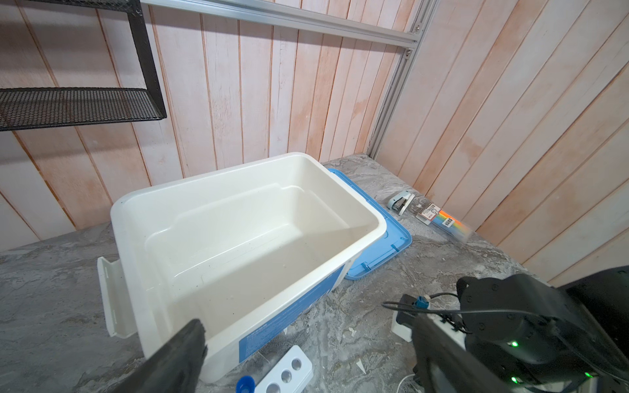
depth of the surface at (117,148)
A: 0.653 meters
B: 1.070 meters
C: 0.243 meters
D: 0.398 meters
D

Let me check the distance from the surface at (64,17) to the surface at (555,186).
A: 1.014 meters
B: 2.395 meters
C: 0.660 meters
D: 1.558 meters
A

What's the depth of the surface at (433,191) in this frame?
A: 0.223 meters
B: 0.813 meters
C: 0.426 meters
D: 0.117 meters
B

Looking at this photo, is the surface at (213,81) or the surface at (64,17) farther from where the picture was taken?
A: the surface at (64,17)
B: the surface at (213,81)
B

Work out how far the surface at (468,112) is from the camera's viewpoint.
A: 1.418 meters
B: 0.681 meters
B

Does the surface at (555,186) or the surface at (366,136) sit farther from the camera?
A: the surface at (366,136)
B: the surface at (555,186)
A

